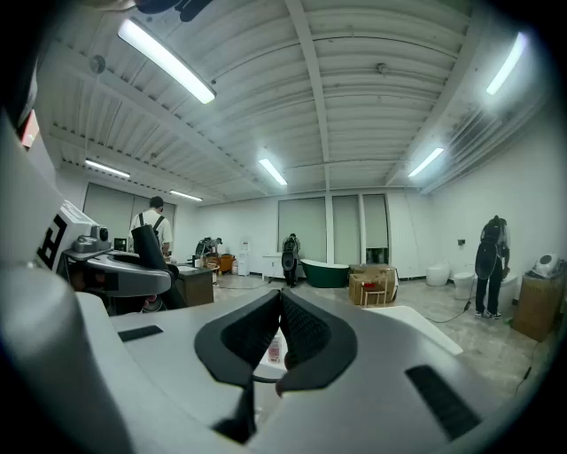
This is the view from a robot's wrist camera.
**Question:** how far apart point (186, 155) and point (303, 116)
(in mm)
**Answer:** 2420 millimetres

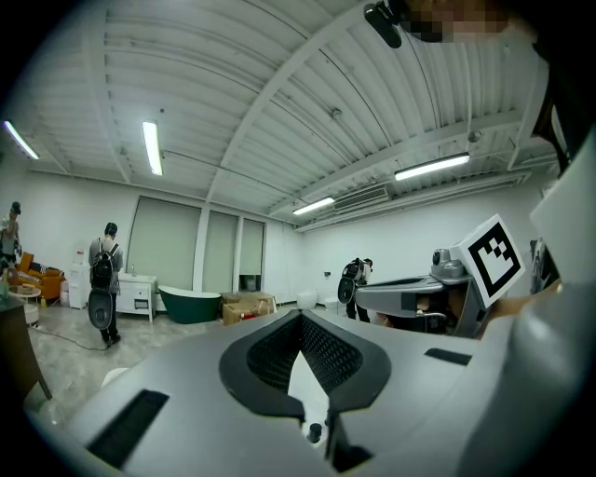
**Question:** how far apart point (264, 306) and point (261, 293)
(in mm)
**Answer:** 529 millimetres

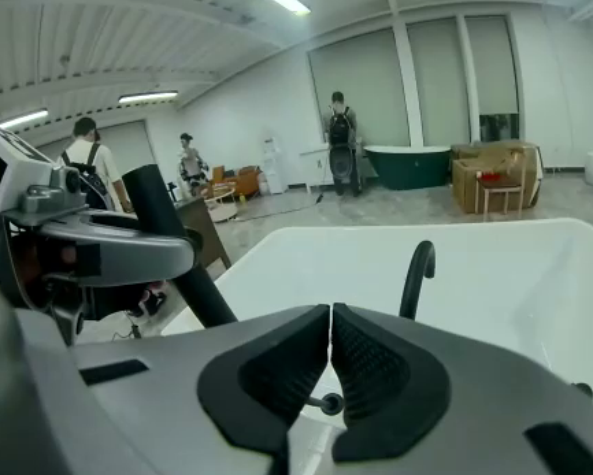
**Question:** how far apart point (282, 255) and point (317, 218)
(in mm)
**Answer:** 1619 millimetres

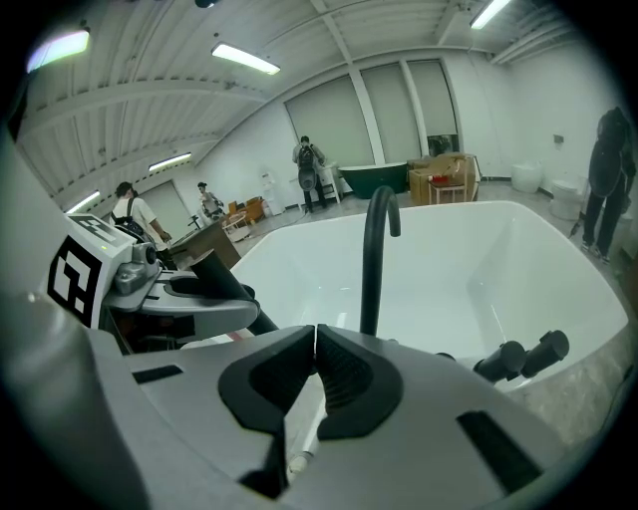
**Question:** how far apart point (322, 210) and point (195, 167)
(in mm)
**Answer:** 5117 millimetres

